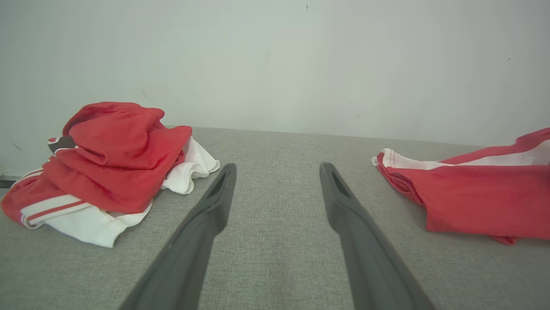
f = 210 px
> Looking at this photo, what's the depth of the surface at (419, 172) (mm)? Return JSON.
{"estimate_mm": 275}
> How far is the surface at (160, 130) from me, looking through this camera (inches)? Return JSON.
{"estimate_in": 11}
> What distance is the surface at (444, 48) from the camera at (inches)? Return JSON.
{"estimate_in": 20}
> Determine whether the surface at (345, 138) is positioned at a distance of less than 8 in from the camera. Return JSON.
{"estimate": false}
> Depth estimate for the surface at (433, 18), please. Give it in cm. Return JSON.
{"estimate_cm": 48}
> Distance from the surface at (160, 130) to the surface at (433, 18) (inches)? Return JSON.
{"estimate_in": 25}
